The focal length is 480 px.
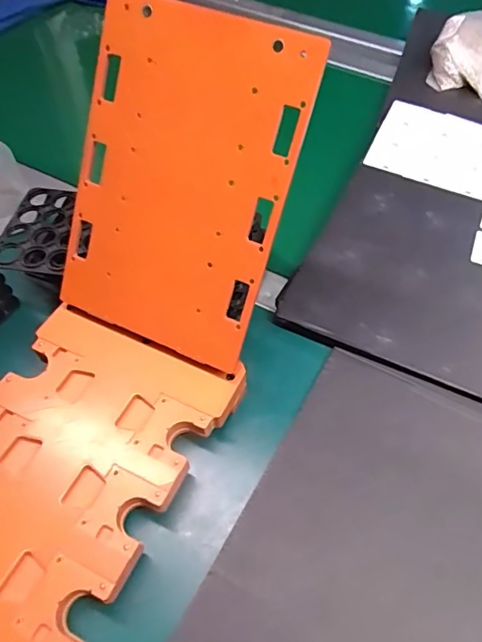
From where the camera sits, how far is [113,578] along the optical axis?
30.4 centimetres

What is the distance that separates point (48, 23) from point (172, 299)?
2.402 feet

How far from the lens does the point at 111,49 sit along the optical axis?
0.341 metres

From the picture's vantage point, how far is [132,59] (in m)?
0.339

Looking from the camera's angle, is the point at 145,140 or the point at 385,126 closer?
the point at 145,140

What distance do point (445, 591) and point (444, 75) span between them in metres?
0.637

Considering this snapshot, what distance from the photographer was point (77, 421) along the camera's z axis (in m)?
0.368

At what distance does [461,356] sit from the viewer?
16.07 inches

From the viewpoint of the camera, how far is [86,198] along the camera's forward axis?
0.379 metres

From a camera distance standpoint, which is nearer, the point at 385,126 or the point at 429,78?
the point at 385,126

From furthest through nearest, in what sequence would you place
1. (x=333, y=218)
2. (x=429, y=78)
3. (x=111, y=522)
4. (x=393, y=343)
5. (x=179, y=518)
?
(x=429, y=78) → (x=333, y=218) → (x=393, y=343) → (x=179, y=518) → (x=111, y=522)

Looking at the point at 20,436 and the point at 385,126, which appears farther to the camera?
the point at 385,126

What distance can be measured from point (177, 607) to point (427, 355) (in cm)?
27.3

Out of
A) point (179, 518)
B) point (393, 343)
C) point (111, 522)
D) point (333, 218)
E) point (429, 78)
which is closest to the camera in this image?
point (111, 522)

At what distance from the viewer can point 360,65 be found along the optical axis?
0.709 meters

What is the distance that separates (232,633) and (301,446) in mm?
133

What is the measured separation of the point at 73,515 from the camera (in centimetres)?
32.9

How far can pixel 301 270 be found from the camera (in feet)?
1.521

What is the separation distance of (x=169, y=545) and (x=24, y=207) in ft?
1.078

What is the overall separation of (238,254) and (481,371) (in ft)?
0.761

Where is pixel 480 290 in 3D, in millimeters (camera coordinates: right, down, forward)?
(228, -30, 446)

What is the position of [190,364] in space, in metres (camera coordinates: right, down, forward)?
(-0.039, 0.034, 0.382)

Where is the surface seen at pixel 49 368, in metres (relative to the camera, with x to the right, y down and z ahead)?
(-0.149, 0.037, 0.393)
